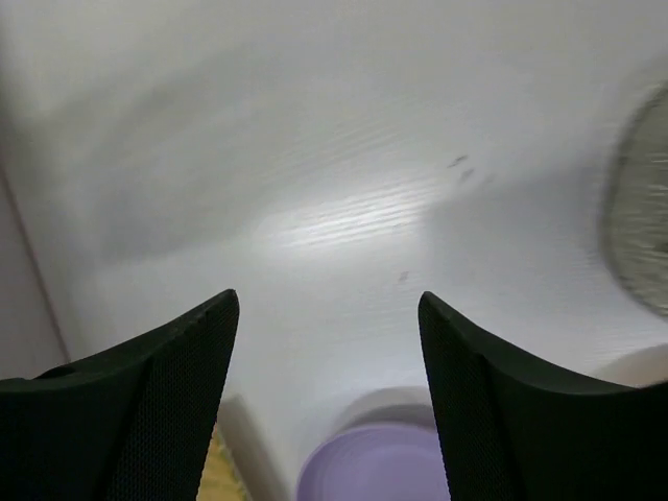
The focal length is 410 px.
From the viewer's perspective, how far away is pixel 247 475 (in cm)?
38.6

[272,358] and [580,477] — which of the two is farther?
[272,358]

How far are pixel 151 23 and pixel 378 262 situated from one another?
27.1 centimetres

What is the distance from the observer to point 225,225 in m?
0.34

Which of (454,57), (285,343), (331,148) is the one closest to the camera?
(454,57)

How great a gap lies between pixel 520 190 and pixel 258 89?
20.1cm

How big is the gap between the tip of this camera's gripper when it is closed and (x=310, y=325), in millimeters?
186

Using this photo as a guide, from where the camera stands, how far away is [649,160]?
8.88 inches

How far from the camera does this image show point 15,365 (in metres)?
0.40

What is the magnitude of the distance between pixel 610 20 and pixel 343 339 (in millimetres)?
263

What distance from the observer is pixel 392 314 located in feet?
0.98

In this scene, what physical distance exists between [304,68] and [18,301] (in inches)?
15.10

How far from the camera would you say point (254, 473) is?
382 mm

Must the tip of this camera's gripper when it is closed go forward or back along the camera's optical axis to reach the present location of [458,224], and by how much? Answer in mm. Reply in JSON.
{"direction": "forward", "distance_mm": 122}

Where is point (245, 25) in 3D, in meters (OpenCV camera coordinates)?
(-0.073, -0.165, 0.302)

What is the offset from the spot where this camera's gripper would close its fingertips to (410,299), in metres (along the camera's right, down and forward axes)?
(0.054, 0.018, 0.144)

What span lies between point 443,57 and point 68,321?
45.7 cm

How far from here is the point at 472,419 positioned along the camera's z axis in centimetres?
8.7

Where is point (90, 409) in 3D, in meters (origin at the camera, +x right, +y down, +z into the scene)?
(-0.039, 0.025, 0.063)

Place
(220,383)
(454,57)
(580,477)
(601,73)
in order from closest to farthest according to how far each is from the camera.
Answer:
(580,477) < (220,383) < (601,73) < (454,57)

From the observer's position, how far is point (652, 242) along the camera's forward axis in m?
0.23

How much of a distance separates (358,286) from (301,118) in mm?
131

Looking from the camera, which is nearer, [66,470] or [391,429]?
[66,470]

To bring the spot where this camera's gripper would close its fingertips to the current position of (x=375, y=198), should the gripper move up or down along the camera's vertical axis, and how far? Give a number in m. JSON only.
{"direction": "up", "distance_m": 0.053}

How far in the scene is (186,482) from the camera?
0.331ft

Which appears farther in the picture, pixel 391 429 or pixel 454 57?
pixel 391 429

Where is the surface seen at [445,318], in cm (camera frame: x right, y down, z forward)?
(2.8, 2.0, 11.3)
